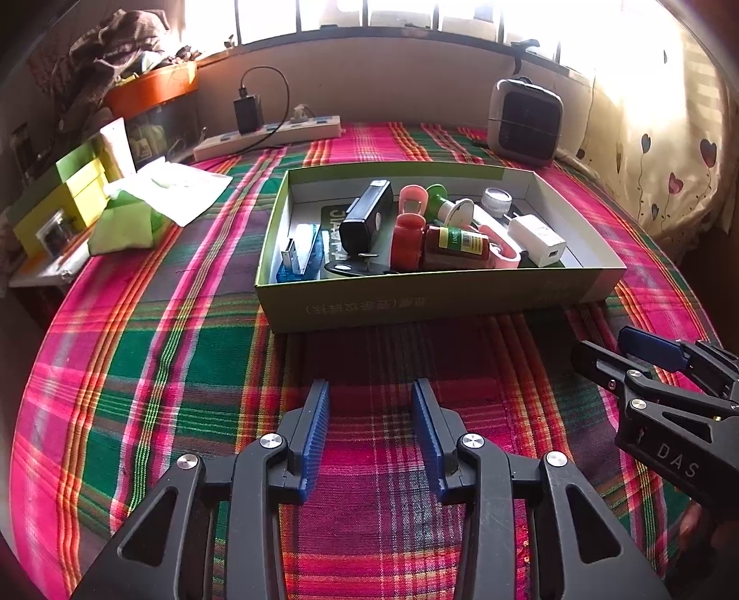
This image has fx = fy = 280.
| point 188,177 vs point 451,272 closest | Point 451,272 |
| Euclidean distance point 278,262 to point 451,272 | 10 centimeters |
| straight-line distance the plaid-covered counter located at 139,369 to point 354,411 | 14 centimeters |
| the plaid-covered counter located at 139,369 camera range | 13 centimeters |
